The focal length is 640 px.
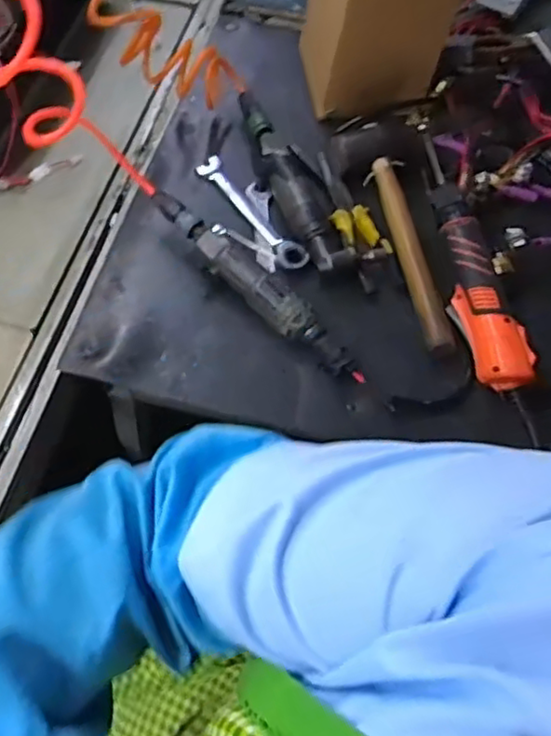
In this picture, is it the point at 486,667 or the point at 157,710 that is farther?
the point at 157,710

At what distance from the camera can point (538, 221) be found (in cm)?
74.2

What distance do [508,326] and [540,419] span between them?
8.9cm

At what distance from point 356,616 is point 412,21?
0.643 m

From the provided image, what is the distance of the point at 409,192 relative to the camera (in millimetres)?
737

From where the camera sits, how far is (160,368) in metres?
0.615

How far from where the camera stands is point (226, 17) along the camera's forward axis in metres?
0.900

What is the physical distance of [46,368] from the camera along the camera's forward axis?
2.005 ft

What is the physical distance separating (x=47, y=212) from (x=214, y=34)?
39.5 cm

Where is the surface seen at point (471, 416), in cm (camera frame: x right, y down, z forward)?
(17.5, 4.3, 62.1)

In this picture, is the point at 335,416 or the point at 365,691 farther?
the point at 335,416

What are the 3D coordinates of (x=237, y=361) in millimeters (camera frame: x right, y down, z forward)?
(-39, -8, 631)

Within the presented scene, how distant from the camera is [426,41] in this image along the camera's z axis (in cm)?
70.8

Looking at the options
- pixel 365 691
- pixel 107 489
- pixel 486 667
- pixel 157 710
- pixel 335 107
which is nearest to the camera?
pixel 486 667

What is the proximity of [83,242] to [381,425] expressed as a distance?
36.7cm

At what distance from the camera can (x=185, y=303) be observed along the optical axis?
64.7 cm

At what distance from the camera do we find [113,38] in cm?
78.0

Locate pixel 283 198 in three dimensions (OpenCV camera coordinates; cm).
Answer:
(0.7, -19.1, 71.3)

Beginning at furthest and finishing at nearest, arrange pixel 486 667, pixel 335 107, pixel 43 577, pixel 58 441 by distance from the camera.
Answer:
pixel 335 107 > pixel 58 441 > pixel 43 577 > pixel 486 667

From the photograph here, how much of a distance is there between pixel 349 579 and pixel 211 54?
2.308 ft

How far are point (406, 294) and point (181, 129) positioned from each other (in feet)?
1.190

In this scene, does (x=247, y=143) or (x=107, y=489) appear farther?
(x=247, y=143)

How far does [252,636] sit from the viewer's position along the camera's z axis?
0.280 m
